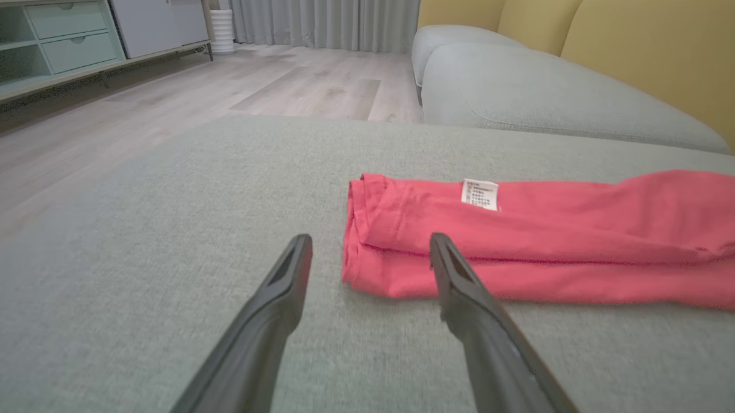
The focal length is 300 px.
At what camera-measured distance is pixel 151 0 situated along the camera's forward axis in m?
1.86

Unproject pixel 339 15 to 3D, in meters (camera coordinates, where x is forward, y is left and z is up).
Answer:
(3.242, 0.290, 2.012)

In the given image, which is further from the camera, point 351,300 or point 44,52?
point 44,52

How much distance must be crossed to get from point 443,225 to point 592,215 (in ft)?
0.36

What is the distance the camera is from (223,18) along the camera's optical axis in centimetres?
269.0

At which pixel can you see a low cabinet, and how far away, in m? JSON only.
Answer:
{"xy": [66, 38], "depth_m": 1.396}

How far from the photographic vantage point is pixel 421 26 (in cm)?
249.8

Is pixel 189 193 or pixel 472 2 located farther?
pixel 472 2

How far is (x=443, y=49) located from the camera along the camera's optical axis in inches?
52.14

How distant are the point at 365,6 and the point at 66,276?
11.996 ft

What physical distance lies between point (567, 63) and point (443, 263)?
50.74 inches

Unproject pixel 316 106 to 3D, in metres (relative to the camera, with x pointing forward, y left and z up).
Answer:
(1.667, 0.276, 0.544)

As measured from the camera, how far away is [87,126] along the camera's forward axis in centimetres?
130.7

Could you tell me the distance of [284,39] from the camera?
11.272 feet

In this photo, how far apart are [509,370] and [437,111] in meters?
0.91

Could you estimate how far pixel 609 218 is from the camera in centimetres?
20.4

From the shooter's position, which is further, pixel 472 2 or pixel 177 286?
pixel 472 2

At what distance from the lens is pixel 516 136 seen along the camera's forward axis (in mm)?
373
